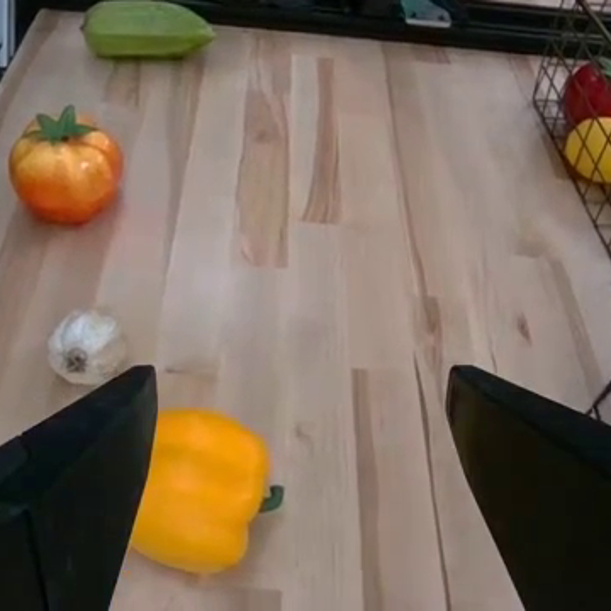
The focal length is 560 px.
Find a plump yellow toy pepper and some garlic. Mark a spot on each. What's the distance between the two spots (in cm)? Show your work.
Plump yellow toy pepper: at (204, 501), depth ≈ 24.9 cm
Garlic: at (87, 347), depth ≈ 31.8 cm
Gap across the image ≈ 9.8 cm
Depth gap = 31.8 − 24.9 = 6.9 cm
Straight-line distance = √(gap across the image² + depth gap²) = √(9.8² + 6.9²) = 12.0 cm
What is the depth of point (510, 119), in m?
0.540
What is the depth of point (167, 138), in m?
0.486
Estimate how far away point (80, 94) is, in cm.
51.3
